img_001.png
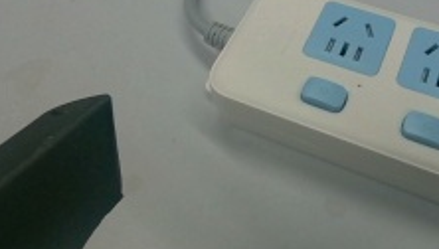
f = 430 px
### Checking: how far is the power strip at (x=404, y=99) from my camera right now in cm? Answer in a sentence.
That's 16.4 centimeters.

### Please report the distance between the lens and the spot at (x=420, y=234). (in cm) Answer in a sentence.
That's 16.8 centimeters.

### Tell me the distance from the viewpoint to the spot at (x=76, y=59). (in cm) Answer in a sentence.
The spot at (x=76, y=59) sits about 24.0 centimeters away.

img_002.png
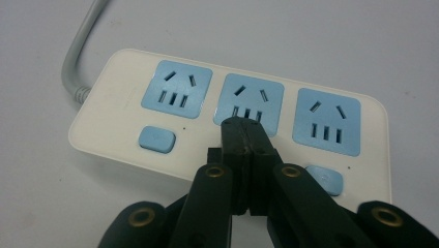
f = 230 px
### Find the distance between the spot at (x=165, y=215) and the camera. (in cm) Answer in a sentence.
It's 5.8 centimeters away.

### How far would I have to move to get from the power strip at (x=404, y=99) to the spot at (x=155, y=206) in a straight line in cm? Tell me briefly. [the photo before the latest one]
~11.4 centimeters

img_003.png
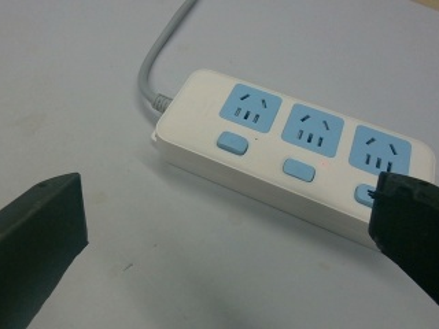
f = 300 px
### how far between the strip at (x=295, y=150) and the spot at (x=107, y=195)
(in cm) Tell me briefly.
Around 12.4 centimeters, point to point.

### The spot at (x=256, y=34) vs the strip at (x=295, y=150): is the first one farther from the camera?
Yes.

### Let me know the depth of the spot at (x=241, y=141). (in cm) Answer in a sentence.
I'd say 18.2 centimeters.

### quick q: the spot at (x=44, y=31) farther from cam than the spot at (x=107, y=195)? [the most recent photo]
Yes.

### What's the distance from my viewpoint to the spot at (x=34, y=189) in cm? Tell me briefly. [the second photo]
13.7 centimeters, roughly.

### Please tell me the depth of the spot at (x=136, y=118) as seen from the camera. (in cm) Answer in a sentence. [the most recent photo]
The camera is 22.7 centimeters from the spot at (x=136, y=118).

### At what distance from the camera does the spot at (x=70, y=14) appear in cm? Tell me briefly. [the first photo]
Roughly 25.8 centimeters from the viewpoint.

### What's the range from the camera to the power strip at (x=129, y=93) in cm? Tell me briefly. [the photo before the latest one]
Looks like 12.9 centimeters.

